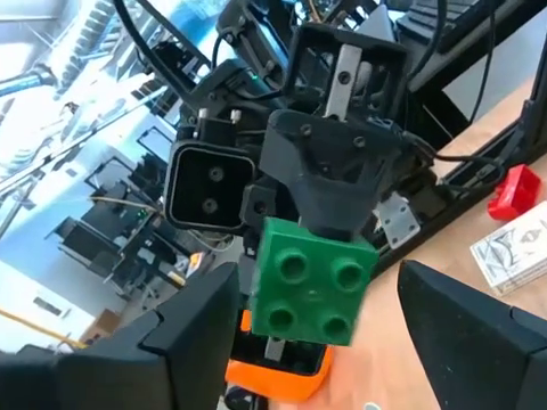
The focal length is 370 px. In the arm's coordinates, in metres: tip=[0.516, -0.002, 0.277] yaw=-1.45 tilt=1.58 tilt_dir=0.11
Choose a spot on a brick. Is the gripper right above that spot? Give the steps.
Brick: at (308, 279)
Spot straight below the gripper: (316, 273)
Gap right in the image ~ 0.000 m
Gap up in the image ~ -0.009 m
Image right, in the arm's axes = (cos(yaw), sin(yaw)) = (cos(-1.45), sin(-1.45)) = (0.121, -0.993)
Image up, in the arm's axes = (-sin(yaw), cos(yaw)) = (0.993, 0.121)
Move = gap right * image right + gap up * image up = 0.000 * (0.121, -0.993) + (-0.009) * (0.993, 0.121) = (-0.009, -0.001) m
Target = tip + move = (0.516, -0.002) + (-0.009, -0.001) = (0.507, -0.003) m
Distance to move = sqrt((-0.009)**2 + (-0.001)**2) = 0.009 m
Lined up (within 0.02 m)? 0.009 < 0.02, so yes
